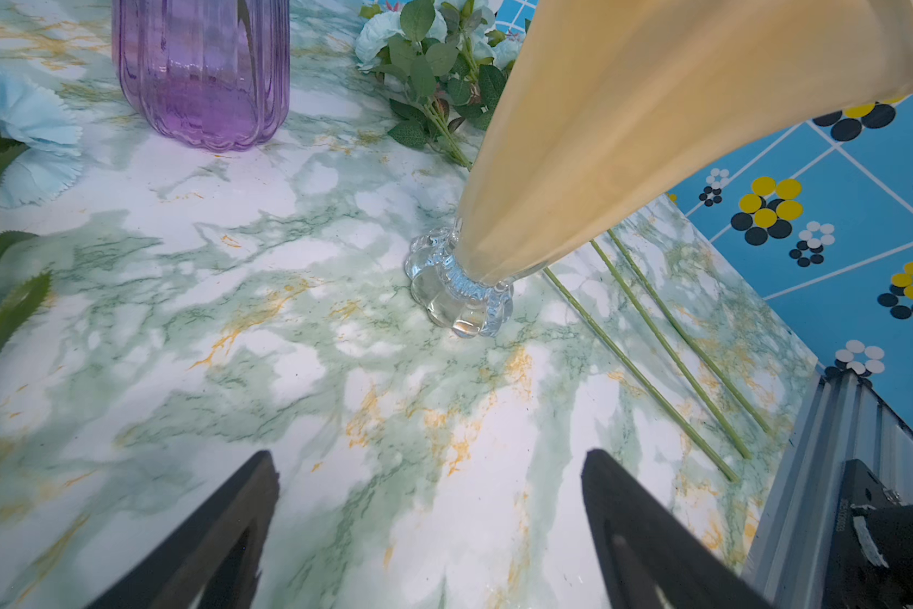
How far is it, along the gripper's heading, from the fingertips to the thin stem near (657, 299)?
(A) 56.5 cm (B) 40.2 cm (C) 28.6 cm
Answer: (C) 28.6 cm
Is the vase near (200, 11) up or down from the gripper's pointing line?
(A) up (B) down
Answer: (A) up
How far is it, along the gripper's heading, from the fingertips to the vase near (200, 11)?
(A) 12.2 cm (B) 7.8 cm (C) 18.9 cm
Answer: (C) 18.9 cm
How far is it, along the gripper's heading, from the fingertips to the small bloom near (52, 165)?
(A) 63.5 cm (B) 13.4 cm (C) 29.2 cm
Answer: (B) 13.4 cm
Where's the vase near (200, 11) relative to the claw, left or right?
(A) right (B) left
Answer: (B) left
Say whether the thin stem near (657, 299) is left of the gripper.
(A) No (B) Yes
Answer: (A) No
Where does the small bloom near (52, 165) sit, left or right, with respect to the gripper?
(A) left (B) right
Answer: (A) left
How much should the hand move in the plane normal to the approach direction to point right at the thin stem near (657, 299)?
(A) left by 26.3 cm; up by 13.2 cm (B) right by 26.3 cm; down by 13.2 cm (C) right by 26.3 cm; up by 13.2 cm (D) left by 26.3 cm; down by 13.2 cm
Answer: (B) right by 26.3 cm; down by 13.2 cm
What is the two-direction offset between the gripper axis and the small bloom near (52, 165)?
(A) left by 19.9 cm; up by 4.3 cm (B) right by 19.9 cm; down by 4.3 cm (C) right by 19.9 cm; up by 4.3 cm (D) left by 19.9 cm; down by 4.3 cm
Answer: (A) left by 19.9 cm; up by 4.3 cm
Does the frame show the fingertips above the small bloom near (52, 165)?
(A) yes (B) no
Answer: (B) no
